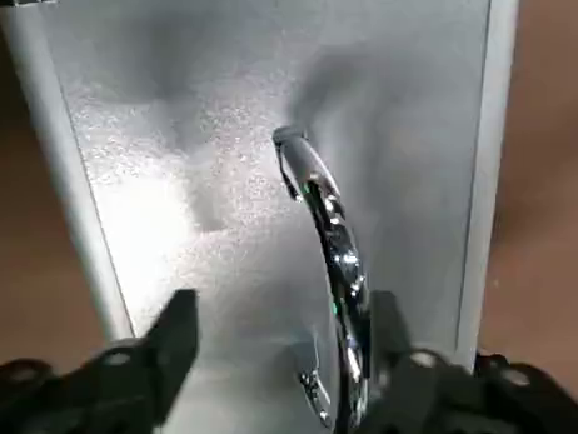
**Question:** left or right for the case at (175, 31)
**Answer:** left

**Question:** How far above or below the gripper's pointing line is the case at (175, 31) in the wrist camera image?
**Answer:** up: 0.087 metres

**Question:** Tell me how to nudge the arm so it's aiming right at the chrome handle at (305, 175).
**Answer:** right: 0.007 metres / up: 0.047 metres

